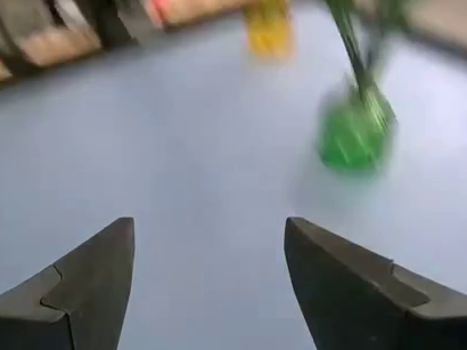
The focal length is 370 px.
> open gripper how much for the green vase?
5.8 centimeters
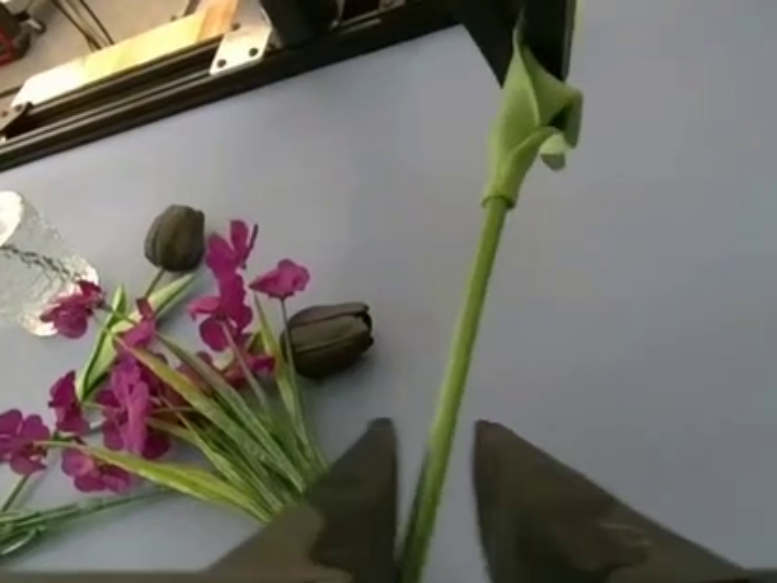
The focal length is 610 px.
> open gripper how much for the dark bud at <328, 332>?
4.0 centimeters
